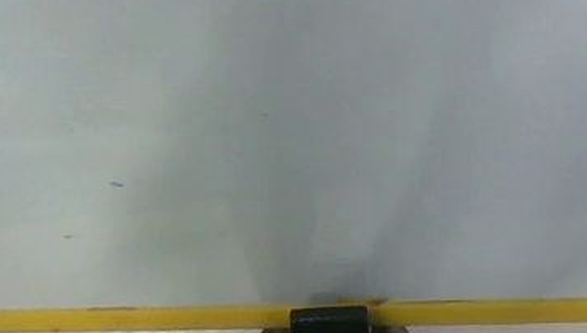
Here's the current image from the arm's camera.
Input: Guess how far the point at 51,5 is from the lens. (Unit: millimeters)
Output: approx. 153 mm
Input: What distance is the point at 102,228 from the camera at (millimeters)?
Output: approx. 156 mm
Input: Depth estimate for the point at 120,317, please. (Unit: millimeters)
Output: approx. 155 mm
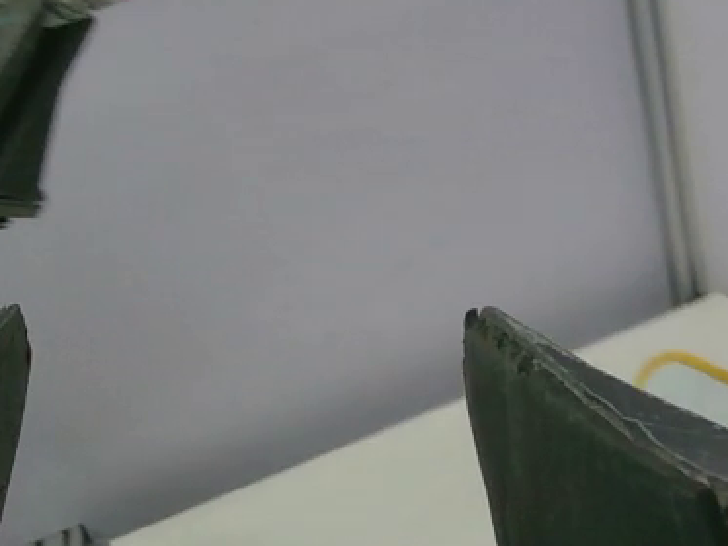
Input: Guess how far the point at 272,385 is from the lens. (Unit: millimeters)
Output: approx. 896 mm
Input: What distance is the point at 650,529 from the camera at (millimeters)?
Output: approx. 85 mm
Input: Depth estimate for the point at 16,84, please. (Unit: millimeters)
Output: approx. 254 mm
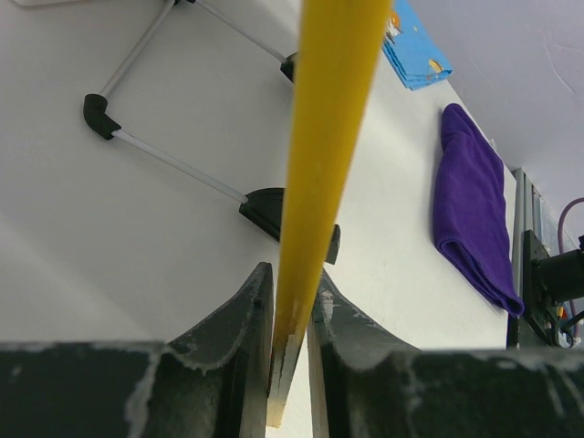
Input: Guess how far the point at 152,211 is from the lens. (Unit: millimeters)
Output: approx. 213 mm
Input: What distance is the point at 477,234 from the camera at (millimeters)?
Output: approx. 449 mm
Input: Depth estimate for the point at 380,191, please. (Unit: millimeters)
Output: approx. 378 mm
